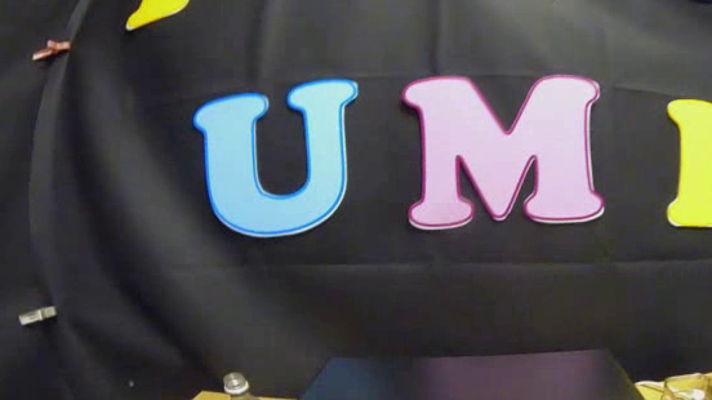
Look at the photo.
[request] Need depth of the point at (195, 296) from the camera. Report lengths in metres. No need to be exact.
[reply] 0.79 metres
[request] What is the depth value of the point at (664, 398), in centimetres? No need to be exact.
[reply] 40 centimetres
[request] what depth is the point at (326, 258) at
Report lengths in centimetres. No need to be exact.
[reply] 77 centimetres
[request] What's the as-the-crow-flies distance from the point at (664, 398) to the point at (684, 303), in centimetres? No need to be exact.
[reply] 34 centimetres
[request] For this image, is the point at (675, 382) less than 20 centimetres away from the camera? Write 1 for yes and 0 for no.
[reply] 0
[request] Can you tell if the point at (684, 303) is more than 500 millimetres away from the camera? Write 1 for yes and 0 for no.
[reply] 1
